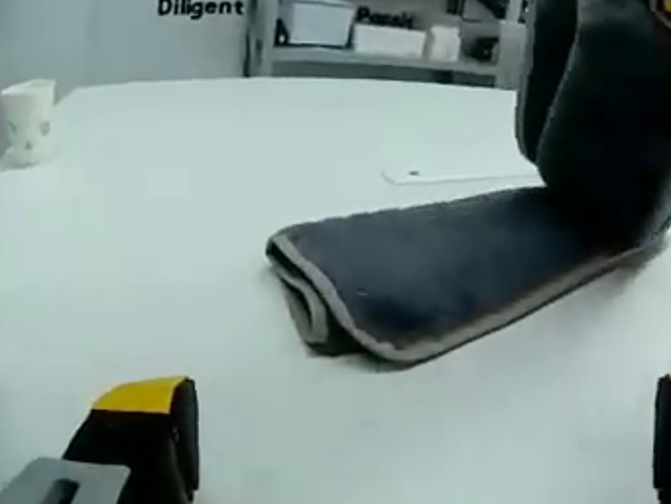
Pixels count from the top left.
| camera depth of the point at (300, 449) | 16 cm |
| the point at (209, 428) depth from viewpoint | 16 cm |
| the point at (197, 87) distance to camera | 74 cm |
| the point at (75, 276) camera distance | 24 cm |
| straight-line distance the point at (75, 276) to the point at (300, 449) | 18 cm |
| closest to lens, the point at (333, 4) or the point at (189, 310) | the point at (189, 310) |
